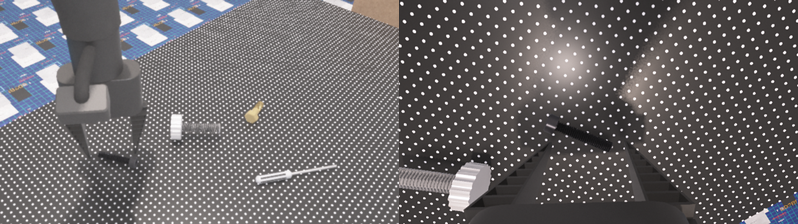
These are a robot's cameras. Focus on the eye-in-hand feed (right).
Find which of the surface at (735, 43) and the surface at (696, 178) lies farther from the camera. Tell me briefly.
It's the surface at (696, 178).
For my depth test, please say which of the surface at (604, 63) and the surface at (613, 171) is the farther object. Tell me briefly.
That would be the surface at (613, 171).
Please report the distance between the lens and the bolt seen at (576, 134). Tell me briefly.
It's 17 cm away.
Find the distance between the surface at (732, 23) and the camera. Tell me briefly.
16 cm from the camera.
